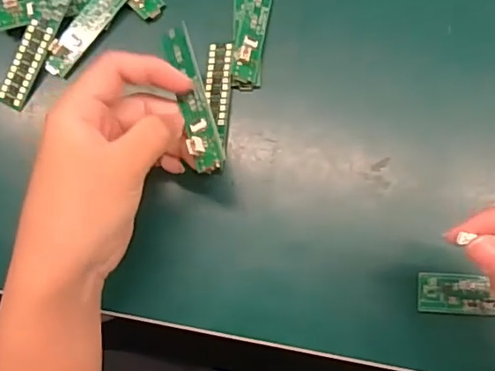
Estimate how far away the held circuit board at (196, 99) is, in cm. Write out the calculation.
Edges: (175, 27), (211, 172)
Physical size ≈ 8.0 cm
Size in the image = √((211 - 175)² + (172 - 27)²) = 149 px
Focal length ≈ 520 px
Depth = focal length × physical size / size in the image = 520 × 8.0 / 149 = 27.9 cm
